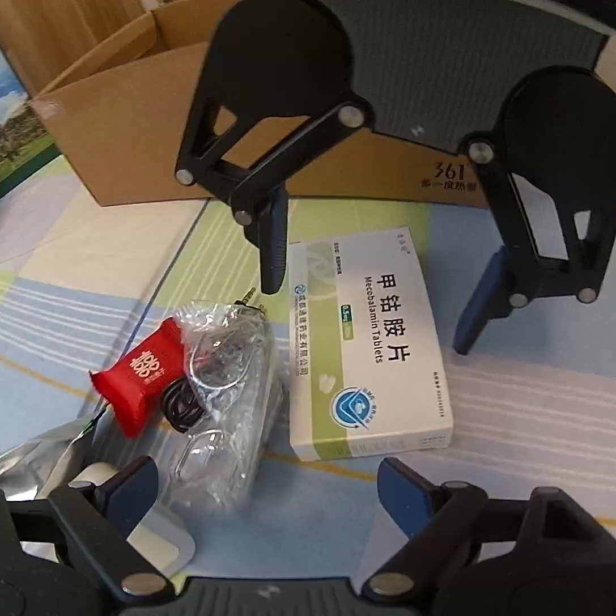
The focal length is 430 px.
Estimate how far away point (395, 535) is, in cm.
16.9
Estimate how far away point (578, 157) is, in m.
0.080
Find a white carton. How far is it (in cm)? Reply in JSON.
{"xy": [369, 382], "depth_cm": 18.1}
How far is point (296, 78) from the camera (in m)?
0.096
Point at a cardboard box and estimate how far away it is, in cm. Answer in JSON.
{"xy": [117, 111], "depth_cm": 24.6}
